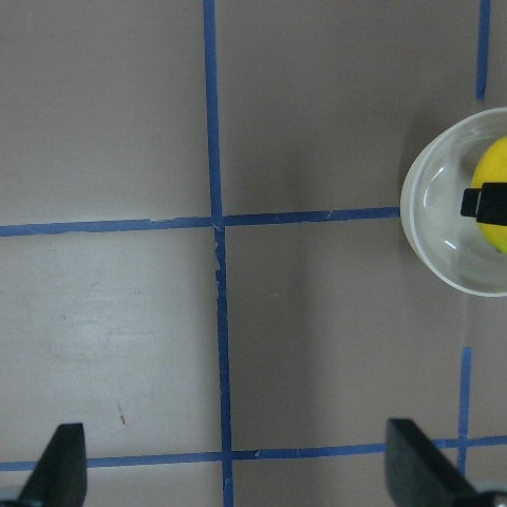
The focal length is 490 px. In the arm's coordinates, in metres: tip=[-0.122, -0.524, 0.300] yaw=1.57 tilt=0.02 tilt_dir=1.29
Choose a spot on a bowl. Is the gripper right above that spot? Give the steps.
Bowl: pixel (446, 238)
Going straight down, the gripper lands at: (202, 277)
Offset right in the picture ≈ 0.226 m
Offset up in the picture ≈ 0.033 m
Picture right, in the arm's axes = (cos(yaw), sin(yaw)) = (cos(1.57), sin(1.57)) = (0.001, 1.000)
Picture up, in the arm's axes = (-sin(yaw), cos(yaw)) = (-1.000, 0.001)
Move = offset right × picture right + offset up × picture up = 0.226 × (0.001, 1.000) + 0.033 × (-1.000, 0.001) = (-0.033, 0.226) m
Goal = tip + move = (-0.122, -0.524) + (-0.033, 0.226) = (-0.155, -0.298) m
Length of the move = √((-0.033)² + 0.226²) = 0.228 m
Lined up (within 0.02 m)? 0.228 ≥ 0.02, so no
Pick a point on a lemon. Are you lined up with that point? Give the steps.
Lemon: pixel (504, 163)
Going straight down, the gripper lands at: (202, 277)
Offset right in the picture ≈ 0.245 m
Offset up in the picture ≈ 0.097 m
Picture right, in the arm's axes = (cos(yaw), sin(yaw)) = (cos(1.57), sin(1.57)) = (0.001, 1.000)
Picture up, in the arm's axes = (-sin(yaw), cos(yaw)) = (-1.000, 0.001)
Move = offset right × picture right + offset up × picture up = 0.245 × (0.001, 1.000) + 0.097 × (-1.000, 0.001) = (-0.097, 0.245) m
Goal = tip + move = (-0.122, -0.524) + (-0.097, 0.245) = (-0.219, -0.279) m
Length of the move = √((-0.097)² + 0.245²) = 0.264 m
Lined up (within 0.02 m)? 0.264 ≥ 0.02, so no
